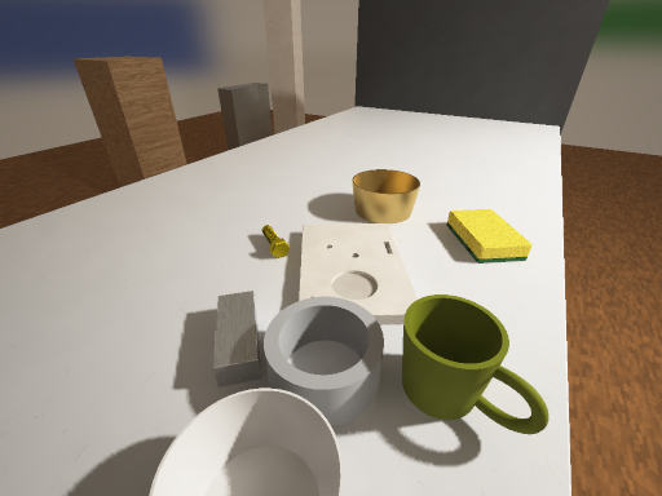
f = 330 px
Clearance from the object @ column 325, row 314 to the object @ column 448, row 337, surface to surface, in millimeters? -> 15 mm
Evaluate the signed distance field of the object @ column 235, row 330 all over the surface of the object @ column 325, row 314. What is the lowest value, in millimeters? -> 7 mm
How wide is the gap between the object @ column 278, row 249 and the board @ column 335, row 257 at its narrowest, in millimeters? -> 16 mm
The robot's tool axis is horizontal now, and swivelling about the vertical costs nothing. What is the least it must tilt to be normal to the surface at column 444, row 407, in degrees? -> 6°
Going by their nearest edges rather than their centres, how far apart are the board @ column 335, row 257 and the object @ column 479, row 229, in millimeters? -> 101 mm
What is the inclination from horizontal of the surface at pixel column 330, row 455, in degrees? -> 79°
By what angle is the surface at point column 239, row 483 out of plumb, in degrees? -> 90°
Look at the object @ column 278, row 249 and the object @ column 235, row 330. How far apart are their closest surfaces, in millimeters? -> 96 mm
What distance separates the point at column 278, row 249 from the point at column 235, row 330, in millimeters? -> 160 mm
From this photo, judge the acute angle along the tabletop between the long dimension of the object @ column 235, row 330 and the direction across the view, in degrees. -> 76°
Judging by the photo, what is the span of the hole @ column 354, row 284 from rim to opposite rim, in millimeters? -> 54 mm
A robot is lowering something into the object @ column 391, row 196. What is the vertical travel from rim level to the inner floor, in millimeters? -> 48 mm
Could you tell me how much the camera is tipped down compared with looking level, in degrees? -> 33°
